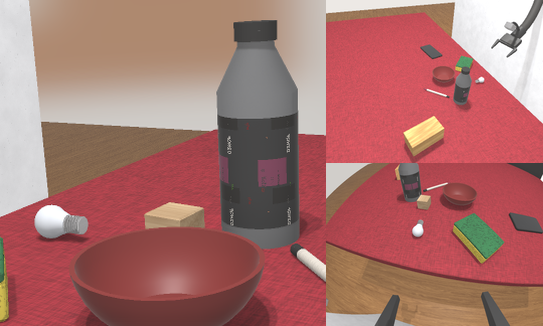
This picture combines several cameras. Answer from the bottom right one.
Question: Compared with pixel <443, 169>, is the pen near <435, 186> farther from the camera?
Answer: No

Question: More than 130 millimetres between the camera and the phone near <525, 223>?
Answer: Yes

Question: How far does the camera sit from the bulb near <418, 229>? Roughly is fine.
Answer: I'd say 233 millimetres.

Question: What's the camera depth reading for the bottle near <410, 181>? Roughly is fine.
Answer: Roughly 260 millimetres.

Question: Nearer to camera: the sponge near <477, 237>, or the bowl near <459, 193>?
Answer: That would be the sponge.

